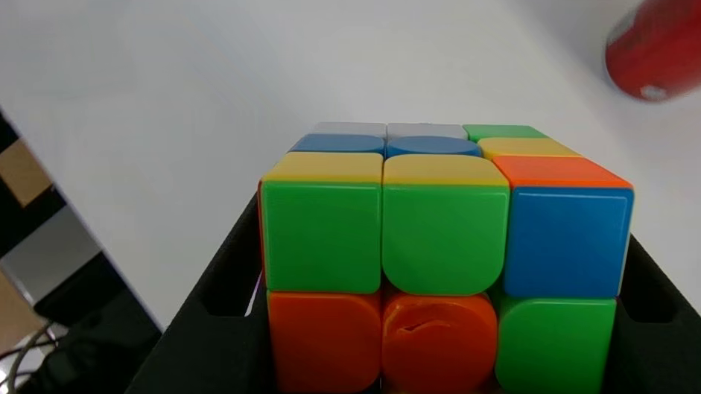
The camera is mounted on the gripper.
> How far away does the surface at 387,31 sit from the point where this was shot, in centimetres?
32.7 centimetres
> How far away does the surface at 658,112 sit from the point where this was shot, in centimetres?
32.4 centimetres
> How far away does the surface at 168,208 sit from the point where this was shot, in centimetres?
32.7 centimetres
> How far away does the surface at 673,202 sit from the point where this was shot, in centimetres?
32.0 centimetres
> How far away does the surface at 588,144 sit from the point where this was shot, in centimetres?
32.4 centimetres
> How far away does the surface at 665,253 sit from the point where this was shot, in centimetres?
31.3 centimetres
